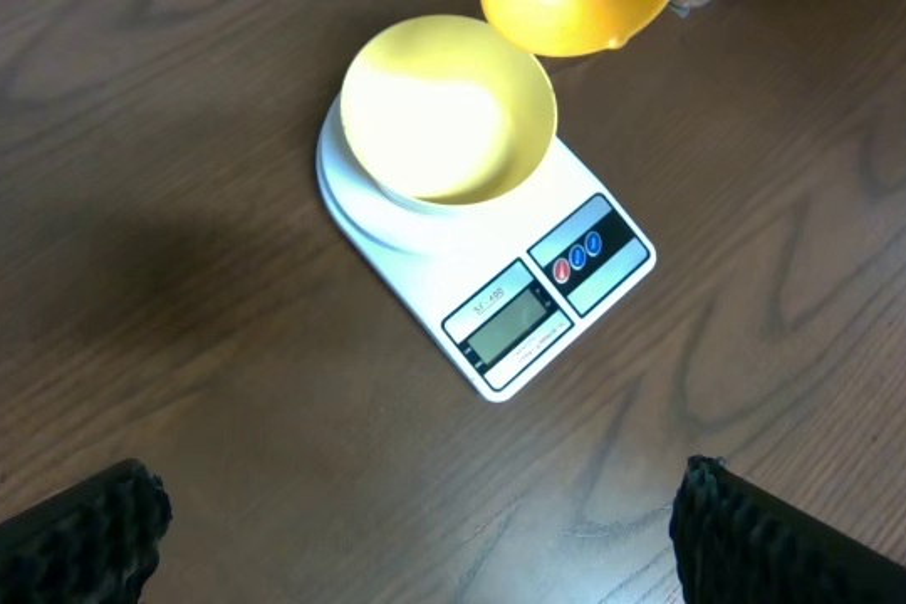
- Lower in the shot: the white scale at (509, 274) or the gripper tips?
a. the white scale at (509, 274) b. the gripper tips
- b
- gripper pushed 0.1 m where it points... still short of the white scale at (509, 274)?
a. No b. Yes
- b
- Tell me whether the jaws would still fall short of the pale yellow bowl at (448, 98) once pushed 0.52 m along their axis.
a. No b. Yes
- a
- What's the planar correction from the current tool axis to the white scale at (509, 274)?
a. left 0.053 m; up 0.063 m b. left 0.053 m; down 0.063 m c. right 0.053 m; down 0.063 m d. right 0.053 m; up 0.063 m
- c
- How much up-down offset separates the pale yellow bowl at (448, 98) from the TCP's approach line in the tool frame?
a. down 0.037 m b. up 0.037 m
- b
